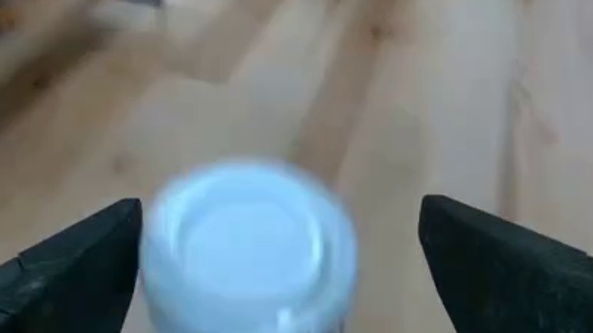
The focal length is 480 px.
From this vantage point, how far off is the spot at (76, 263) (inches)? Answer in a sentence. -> The camera is separated from the spot at (76, 263) by 2.8 in.
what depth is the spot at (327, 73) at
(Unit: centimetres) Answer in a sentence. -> The spot at (327, 73) has a depth from the camera of 32.9 cm.
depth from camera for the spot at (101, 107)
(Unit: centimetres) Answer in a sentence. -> From where the picture was taken, the spot at (101, 107) is about 28.4 cm away.
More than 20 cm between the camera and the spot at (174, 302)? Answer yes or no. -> no
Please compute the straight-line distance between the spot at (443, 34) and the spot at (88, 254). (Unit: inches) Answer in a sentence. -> The spot at (443, 34) and the spot at (88, 254) sit about 14.0 in from each other.
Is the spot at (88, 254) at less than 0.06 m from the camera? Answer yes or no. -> no
